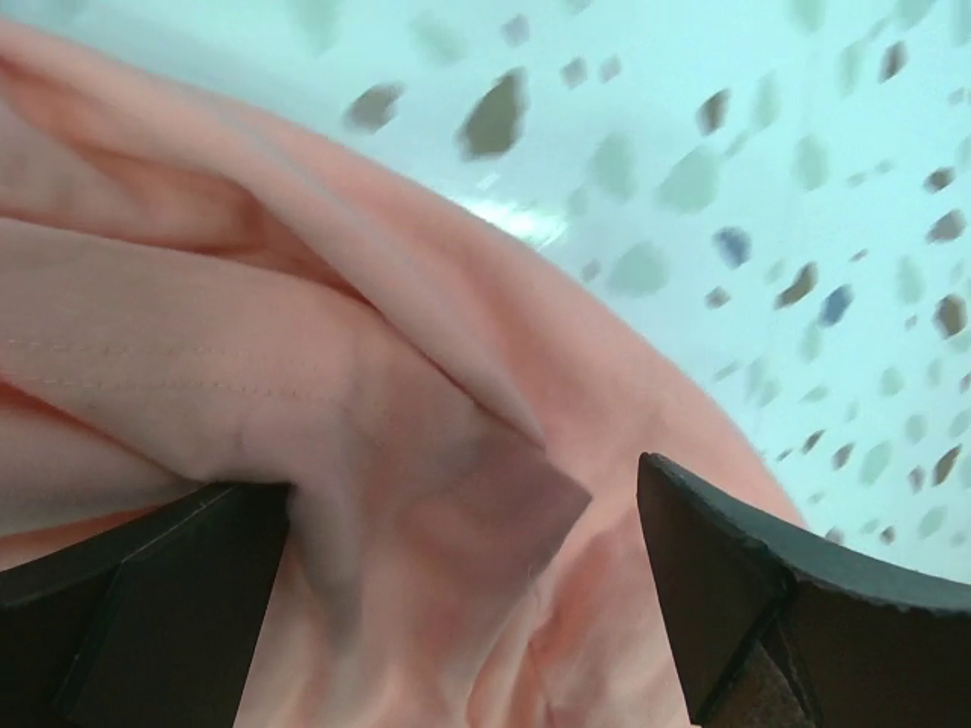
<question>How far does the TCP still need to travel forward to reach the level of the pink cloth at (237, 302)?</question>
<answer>About 0.010 meters</answer>
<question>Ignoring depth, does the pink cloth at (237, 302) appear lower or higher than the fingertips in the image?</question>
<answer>Higher</answer>
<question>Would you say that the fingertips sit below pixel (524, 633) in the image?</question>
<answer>Nope</answer>
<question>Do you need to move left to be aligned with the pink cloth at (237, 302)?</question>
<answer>Yep</answer>
